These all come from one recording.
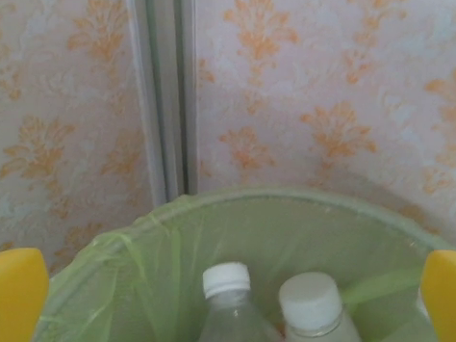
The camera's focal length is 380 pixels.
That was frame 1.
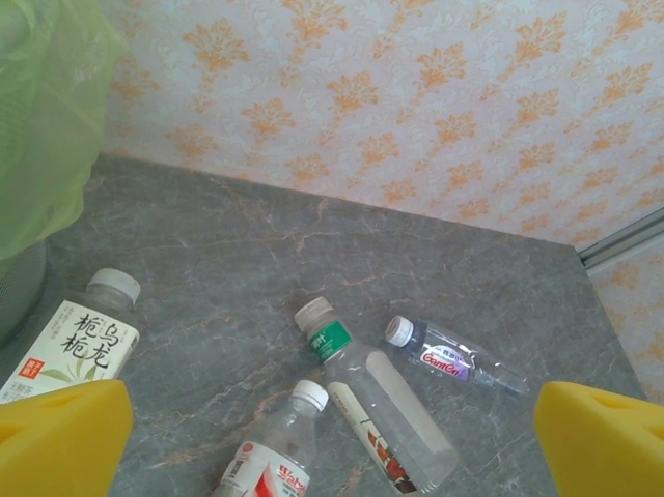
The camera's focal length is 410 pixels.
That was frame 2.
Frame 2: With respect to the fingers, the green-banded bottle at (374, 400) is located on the right.
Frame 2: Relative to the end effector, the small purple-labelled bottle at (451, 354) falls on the right.
